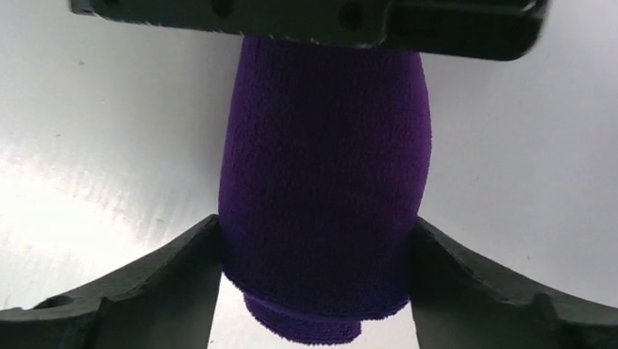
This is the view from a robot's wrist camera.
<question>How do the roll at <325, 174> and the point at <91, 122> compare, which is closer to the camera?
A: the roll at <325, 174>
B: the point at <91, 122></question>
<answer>A: the roll at <325, 174></answer>
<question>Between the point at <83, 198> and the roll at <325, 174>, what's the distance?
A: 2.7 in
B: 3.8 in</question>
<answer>B: 3.8 in</answer>
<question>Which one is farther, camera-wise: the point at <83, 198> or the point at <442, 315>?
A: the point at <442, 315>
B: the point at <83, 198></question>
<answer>B: the point at <83, 198></answer>
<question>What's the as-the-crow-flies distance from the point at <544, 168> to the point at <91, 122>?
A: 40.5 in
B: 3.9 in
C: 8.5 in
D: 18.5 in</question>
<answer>C: 8.5 in</answer>
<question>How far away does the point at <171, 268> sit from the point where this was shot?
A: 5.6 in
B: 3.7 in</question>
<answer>B: 3.7 in</answer>
